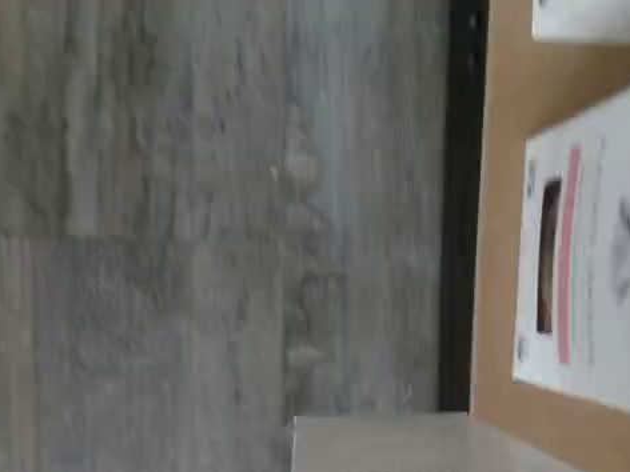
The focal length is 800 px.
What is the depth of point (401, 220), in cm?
48.0
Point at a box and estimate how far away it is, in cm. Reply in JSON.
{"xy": [603, 294], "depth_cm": 31.9}
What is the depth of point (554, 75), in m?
0.410
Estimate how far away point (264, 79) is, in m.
0.465
